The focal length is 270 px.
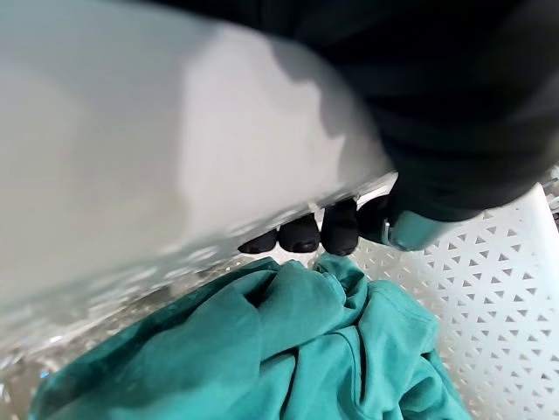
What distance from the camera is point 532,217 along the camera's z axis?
17.7 centimetres

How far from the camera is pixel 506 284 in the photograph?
0.198m

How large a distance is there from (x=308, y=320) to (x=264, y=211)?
0.065m

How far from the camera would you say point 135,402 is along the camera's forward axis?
3.42 inches

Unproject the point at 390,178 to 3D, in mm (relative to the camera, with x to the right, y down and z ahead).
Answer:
(35, -16, 92)

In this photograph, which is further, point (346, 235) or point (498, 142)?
point (346, 235)

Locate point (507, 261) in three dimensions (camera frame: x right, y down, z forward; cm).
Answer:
(15.7, 2.5, 19.3)

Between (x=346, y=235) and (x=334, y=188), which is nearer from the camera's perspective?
(x=334, y=188)

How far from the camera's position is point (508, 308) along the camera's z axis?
201mm

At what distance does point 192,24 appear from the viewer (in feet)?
0.133

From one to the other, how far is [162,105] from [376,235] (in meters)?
0.097

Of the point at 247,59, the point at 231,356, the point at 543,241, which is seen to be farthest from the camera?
the point at 543,241

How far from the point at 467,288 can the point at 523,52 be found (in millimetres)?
223

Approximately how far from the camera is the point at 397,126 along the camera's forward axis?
59 millimetres

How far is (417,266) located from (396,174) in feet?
0.636

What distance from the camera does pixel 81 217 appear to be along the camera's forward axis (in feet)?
0.133

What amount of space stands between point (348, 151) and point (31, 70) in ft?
0.189

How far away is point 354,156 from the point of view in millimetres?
69

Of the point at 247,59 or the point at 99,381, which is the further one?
the point at 99,381

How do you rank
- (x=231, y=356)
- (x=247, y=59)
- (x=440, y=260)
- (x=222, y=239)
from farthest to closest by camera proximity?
(x=440, y=260), (x=231, y=356), (x=222, y=239), (x=247, y=59)

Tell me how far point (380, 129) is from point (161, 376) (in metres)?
0.100

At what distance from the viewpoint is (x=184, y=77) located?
0.139 ft

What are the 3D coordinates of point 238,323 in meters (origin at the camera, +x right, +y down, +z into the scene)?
(-0.017, 0.035, 0.100)
